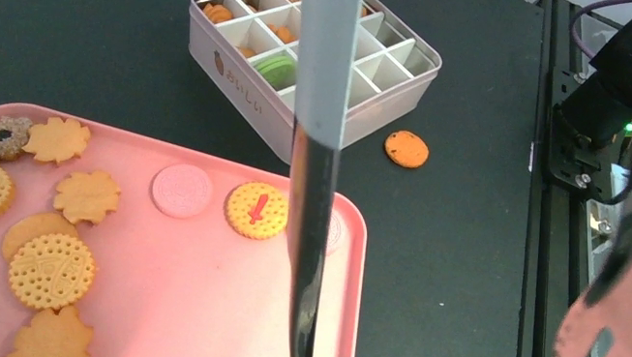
Which is closest to the camera between the spot at 544,327 and the spot at 30,197? Answer in a sentence.

When the spot at 544,327 and the spot at 30,197 are compared by distance to the camera, the closer is the spot at 30,197.

How far back from the lens is the spot at 29,182? Answer in a sentence.

The spot at 29,182 is at a depth of 28.6 cm.

Can you measure the spot at 38,8 to the spot at 547,263? Answer in a sentence.

The distance from the spot at 38,8 to the spot at 547,263 is 52.1 cm.

what is distance between the spot at 544,327 and the spot at 30,197
Answer in a sentence.

The spot at 30,197 lies at a distance from the spot at 544,327 of about 39.5 cm.

Between the spot at 547,263 and the spot at 471,33, what's closest to the camera? Answer in a sentence.

In the comparison between the spot at 547,263 and the spot at 471,33, the closer to the camera is the spot at 547,263.

I'd like to know which is nearer the camera: the spot at 38,8 or the spot at 381,344. Answer in a sentence.

Of the spot at 38,8 and the spot at 381,344, the one in front from the camera's view is the spot at 381,344.

